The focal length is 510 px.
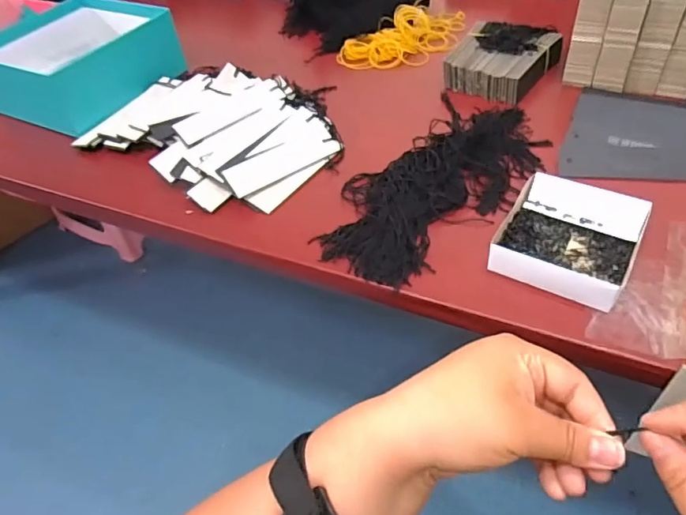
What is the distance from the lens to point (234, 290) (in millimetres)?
1468

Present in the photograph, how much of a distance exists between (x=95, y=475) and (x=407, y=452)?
3.811 feet

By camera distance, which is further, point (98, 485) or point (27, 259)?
point (27, 259)

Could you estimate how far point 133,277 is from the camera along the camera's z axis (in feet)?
4.805

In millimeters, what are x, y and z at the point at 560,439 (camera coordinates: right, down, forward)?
(111, 93, 260)

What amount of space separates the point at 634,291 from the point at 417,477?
0.229 metres

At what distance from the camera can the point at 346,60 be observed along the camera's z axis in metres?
0.703

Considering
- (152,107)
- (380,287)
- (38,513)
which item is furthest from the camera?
(38,513)

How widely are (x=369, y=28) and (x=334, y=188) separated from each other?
0.332m

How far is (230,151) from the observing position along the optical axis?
0.521 m

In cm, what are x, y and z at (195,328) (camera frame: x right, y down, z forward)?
(-41.4, 19.8, 143.1)

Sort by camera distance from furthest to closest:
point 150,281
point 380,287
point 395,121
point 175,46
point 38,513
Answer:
point 150,281 > point 38,513 > point 395,121 > point 175,46 > point 380,287

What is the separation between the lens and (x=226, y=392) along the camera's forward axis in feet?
4.502

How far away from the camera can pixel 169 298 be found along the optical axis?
1450mm

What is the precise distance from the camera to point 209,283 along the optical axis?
1469 millimetres

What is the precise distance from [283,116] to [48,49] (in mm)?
418

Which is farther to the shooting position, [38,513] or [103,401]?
[103,401]

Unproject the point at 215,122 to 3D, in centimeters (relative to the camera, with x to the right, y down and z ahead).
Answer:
(-13.4, -14.2, 53.9)

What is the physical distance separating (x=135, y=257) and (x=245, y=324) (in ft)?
1.233

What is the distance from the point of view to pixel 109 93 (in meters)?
0.645

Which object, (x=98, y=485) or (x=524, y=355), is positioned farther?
(x=98, y=485)

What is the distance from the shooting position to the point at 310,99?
633 millimetres

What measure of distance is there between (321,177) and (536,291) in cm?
24.5
